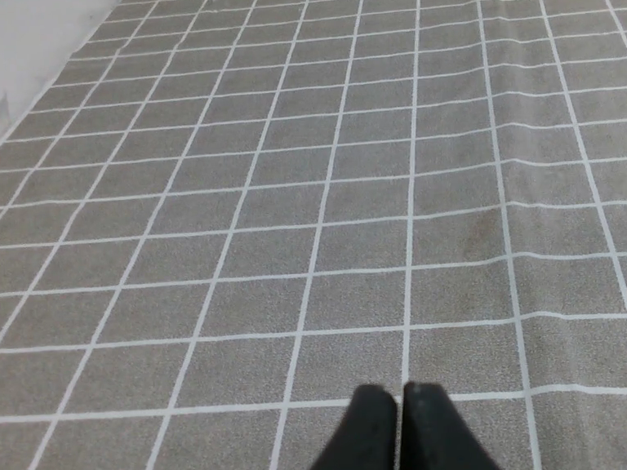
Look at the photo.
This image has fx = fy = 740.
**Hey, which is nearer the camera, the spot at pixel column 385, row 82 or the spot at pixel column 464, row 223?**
The spot at pixel column 464, row 223 is closer to the camera.

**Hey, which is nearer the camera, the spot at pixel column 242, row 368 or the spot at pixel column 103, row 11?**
The spot at pixel column 242, row 368 is closer to the camera.

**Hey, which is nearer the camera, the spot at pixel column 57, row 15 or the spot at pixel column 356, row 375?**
The spot at pixel column 356, row 375 is closer to the camera.

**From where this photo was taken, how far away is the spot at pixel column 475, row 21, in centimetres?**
Estimated at 54.7cm.

